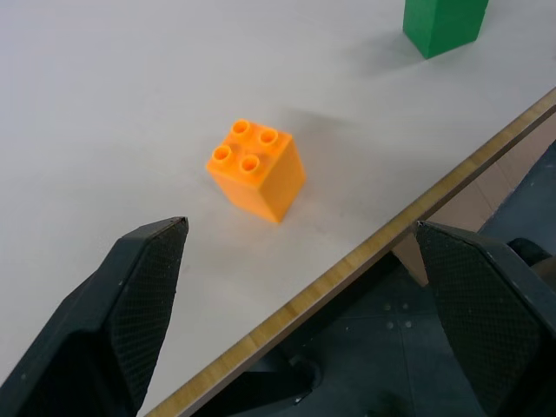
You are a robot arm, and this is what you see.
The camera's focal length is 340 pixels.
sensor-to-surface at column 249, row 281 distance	170 millimeters.
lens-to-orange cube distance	156 millimeters.
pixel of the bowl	Not in frame.
